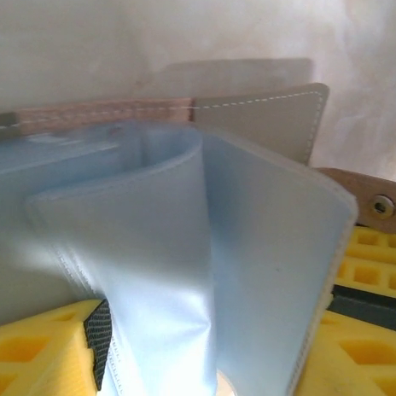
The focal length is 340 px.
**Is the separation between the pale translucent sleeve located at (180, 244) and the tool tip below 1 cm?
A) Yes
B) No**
B)

